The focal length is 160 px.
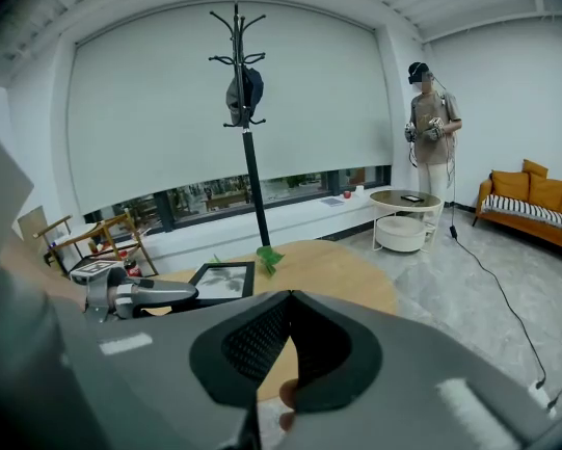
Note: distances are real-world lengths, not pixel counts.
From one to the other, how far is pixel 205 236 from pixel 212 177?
473 mm

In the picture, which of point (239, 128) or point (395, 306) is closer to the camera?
point (395, 306)

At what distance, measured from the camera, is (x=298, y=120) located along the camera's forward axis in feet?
3.893

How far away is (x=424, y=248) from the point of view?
1.043 meters

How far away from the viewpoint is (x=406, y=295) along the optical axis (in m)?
0.740

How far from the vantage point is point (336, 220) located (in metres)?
1.398

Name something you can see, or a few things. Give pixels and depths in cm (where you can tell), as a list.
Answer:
- coat stand (241,90): 61.7 cm
- person (427,126)

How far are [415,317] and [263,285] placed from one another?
83.3cm

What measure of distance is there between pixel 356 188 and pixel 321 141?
1.935 feet

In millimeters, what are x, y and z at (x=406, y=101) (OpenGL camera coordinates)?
(1439, 1423, -1159)

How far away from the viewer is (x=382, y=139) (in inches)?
57.33

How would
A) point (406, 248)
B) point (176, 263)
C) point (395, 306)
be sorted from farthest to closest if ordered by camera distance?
point (176, 263) → point (406, 248) → point (395, 306)

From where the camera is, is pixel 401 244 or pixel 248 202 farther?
pixel 248 202

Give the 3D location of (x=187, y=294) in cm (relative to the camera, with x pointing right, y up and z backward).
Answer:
(-12.4, -9.3, -18.5)

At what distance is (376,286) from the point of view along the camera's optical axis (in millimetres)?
370

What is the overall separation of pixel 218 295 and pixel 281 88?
1.513 meters

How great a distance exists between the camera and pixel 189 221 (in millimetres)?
1329

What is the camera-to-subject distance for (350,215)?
4.691 ft
